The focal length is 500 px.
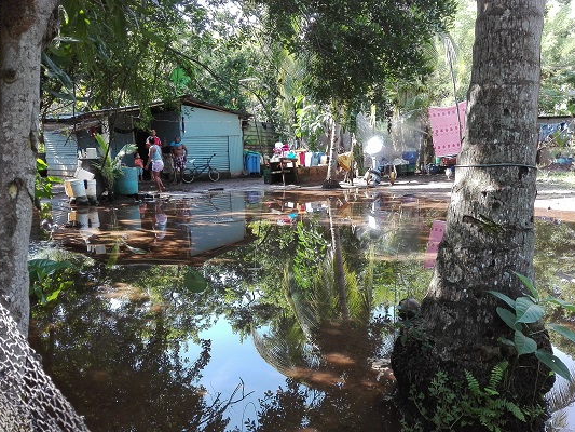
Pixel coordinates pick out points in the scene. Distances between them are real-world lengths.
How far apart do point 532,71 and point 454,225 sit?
1043mm

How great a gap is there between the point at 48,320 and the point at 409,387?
344 cm

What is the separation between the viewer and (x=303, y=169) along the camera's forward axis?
19747 mm

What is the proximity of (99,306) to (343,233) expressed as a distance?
4.86m

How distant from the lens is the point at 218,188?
59.3 feet

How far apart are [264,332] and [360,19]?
11.2 ft

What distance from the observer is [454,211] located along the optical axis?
10.7ft

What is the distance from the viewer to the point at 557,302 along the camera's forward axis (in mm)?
2892

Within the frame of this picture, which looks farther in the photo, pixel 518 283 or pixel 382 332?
pixel 382 332

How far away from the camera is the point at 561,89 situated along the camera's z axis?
21482mm

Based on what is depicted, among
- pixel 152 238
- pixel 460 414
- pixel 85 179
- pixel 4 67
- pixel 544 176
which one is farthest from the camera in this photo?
pixel 544 176

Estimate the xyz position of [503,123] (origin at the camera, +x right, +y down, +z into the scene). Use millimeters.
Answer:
(1321, -565, 3040)

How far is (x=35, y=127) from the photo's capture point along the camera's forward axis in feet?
7.63

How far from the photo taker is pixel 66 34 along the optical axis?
14.4ft

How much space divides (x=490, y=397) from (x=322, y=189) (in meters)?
14.6

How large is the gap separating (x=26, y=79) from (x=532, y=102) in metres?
2.80

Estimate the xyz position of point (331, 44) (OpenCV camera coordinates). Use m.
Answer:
(0.47, -1.83, 5.33)

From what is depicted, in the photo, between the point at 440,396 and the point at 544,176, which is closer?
the point at 440,396

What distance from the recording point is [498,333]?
3.00m

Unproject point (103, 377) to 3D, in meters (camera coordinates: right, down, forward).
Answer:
(-1.36, 1.18, 3.66)

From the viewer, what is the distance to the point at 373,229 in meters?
9.40

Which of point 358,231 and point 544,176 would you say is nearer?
point 358,231

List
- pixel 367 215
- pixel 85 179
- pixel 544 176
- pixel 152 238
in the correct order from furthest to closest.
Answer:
pixel 544 176 > pixel 85 179 > pixel 367 215 > pixel 152 238
